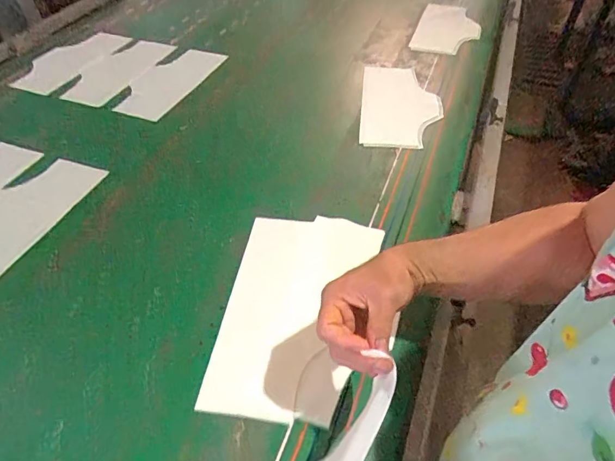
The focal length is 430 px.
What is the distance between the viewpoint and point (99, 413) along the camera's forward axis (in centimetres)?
52.2

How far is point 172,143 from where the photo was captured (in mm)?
1097

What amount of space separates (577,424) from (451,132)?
741 mm

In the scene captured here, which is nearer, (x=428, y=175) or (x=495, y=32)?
(x=428, y=175)

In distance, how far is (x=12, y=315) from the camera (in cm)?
59.3

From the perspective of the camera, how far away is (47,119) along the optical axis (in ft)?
3.743

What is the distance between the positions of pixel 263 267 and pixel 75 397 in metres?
0.292

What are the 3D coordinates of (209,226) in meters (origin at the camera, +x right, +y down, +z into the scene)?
(-0.158, -0.006, 0.689)

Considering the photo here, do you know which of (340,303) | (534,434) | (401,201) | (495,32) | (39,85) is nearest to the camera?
(534,434)

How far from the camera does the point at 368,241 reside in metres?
0.695

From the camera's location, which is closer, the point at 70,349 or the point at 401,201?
the point at 70,349

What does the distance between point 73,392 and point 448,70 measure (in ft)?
3.496

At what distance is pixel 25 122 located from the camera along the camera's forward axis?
118.2cm

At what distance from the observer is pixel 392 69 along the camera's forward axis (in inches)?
43.39

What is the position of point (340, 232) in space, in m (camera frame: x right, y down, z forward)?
(0.054, 0.003, 0.708)

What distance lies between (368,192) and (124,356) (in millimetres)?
467

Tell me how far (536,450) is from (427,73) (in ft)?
3.231

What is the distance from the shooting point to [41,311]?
1.948ft

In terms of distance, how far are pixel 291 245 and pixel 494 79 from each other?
0.748m

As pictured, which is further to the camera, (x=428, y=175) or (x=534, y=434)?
(x=428, y=175)

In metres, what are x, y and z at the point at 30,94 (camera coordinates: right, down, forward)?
(-0.728, -0.357, 1.125)

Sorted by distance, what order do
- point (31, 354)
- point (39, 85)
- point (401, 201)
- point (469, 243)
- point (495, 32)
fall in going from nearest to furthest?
point (469, 243), point (31, 354), point (401, 201), point (39, 85), point (495, 32)

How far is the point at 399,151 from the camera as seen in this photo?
0.865m
